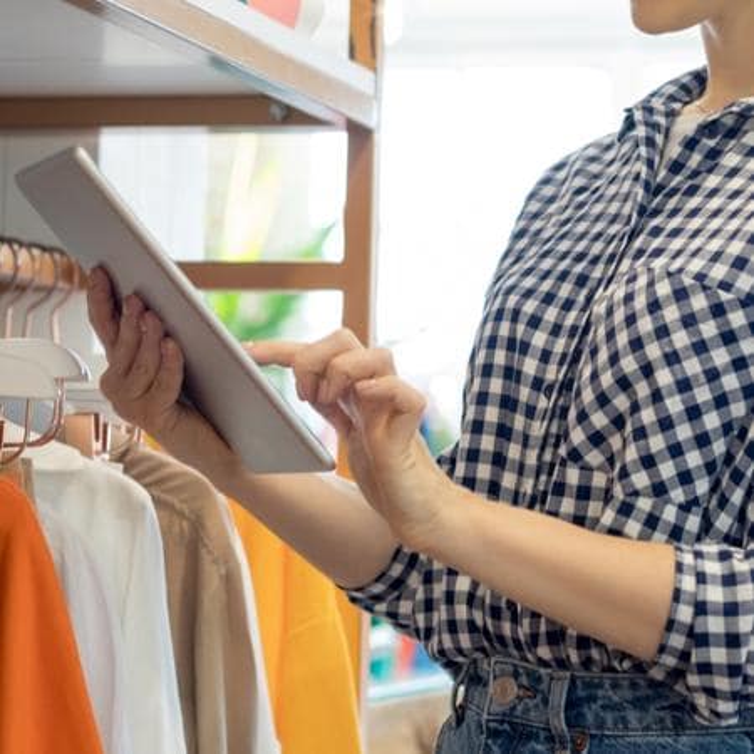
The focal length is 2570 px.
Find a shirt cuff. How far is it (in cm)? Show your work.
Location: (679, 617)
Opposite edges: (672, 674), (689, 548)
Size in the image = √((689 − 672)² + (674 − 548)²) = 127 px
Actual size ≈ 7.6 cm
Depth = focal length × actual size ÷ size in the image = 2570 × 7.6 ÷ 127 = 153.8 cm
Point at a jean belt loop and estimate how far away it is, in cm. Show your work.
Location: (459, 694)
Opposite edges: (456, 726), (469, 661)
Size in the image = √((469 − 456)² + (726 − 661)²) = 66 px
Actual size ≈ 4.4 cm
Depth = focal length × actual size ÷ size in the image = 2570 × 4.4 ÷ 66 = 171.3 cm
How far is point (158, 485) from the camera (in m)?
2.107
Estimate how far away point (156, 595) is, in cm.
192.1
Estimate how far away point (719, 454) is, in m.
1.602
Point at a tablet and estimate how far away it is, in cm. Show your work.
Location: (176, 309)
Opposite edges: (42, 161), (304, 469)
Size in the image = √((304 − 42)² + (469 − 161)²) = 404 px
Actual size ≈ 24.1 cm
Depth = focal length × actual size ÷ size in the image = 2570 × 24.1 ÷ 404 = 153.3 cm
